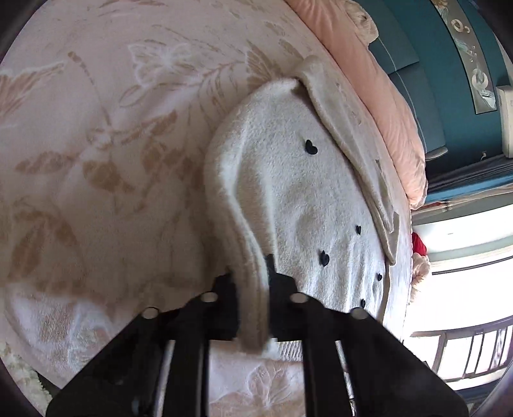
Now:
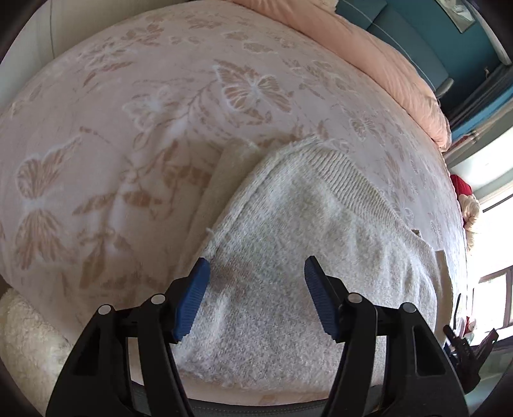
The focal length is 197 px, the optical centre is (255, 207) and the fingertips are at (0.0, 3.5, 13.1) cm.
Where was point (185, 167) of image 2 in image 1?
[176, 152]
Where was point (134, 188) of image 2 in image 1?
[101, 158]
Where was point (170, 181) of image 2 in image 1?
[151, 164]
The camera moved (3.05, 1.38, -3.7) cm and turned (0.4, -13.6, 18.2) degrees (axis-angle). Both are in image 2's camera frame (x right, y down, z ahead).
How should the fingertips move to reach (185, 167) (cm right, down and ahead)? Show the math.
Same point in image 1: (176, 152)
Lens distortion: small
Corrected for the turn = (176, 152) rotated by (-0.4, 13.6, -18.2) degrees = (214, 176)
Parallax in x = 214 - 185 = 29 px
Pixels from centre = 214 - 255 = -41 px
Depth = (focal length · move right - pixels from centre · move ahead) / parallax = (197 · 3.05 - (-41) · (-3.7)) / 29 = (600.85 - 151.7) / 29 = 449.15 / 29 = 15.5 cm
Right of the camera ≈ -5.9 cm
Down from the camera ≈ -3.4 cm
Offset = (right, down, depth) - fingertips = (-5.9, -3.4, 15.5) - (0.0, 3.5, 13.1) = (-5.9, -6.9, 2.4) cm
Between the fingers? no
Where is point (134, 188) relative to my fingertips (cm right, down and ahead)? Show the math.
Same point in image 1: (101, 158)
Lens distortion: too large to triangulate
Estimated depth ≈ 13.8 cm
Right of the camera ≈ -9.9 cm
Down from the camera ≈ -1.6 cm
Offset = (right, down, depth) - fingertips = (-9.9, -1.6, 13.8) - (0.0, 3.5, 13.1) = (-9.9, -5.1, 0.7) cm
Between the fingers? no
